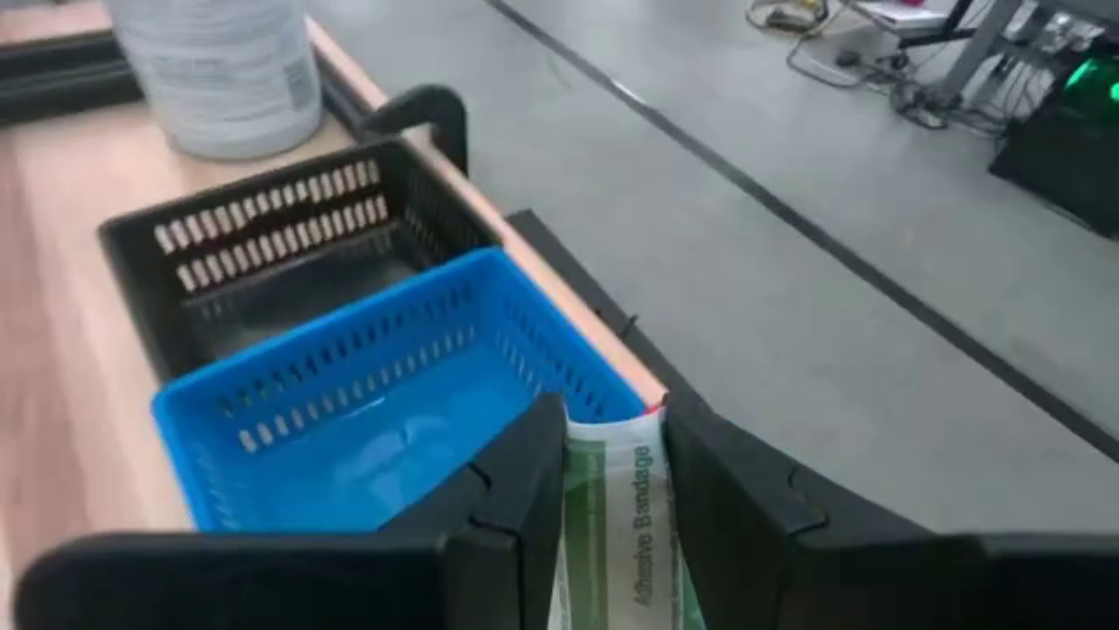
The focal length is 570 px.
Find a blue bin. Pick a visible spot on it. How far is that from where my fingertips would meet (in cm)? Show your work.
Where the fingertips would meet: pixel (616, 412), depth ≈ 10.9 cm
Blue bin: pixel (320, 427), depth ≈ 26.6 cm
Ahead = object depth − fingertip depth = 26.6 − 10.9 = 15.7 cm
Right of the fingertips ≈ -12.3 cm
Down from the fingertips ≈ 3.4 cm
Total distance = √(ahead² + right² + down²) = √(15.7² + (-12.3)² + 3.4²) = 20.2 cm
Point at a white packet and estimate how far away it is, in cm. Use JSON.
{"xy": [623, 588], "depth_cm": 9.4}
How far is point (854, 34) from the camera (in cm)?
280.8
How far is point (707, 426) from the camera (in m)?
0.090
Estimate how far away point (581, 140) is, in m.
2.043
